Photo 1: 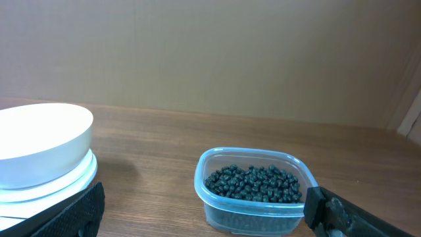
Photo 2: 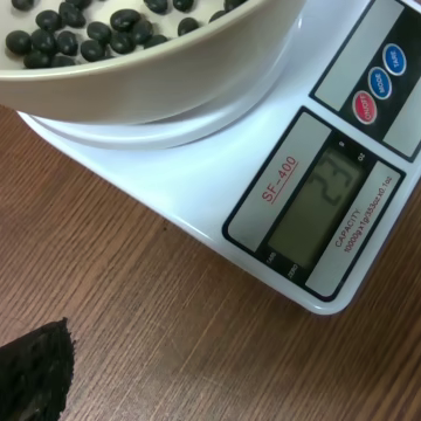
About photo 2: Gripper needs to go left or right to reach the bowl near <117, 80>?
left

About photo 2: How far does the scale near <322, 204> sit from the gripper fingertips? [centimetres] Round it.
8

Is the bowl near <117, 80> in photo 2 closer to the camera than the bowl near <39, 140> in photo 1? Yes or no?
Yes.

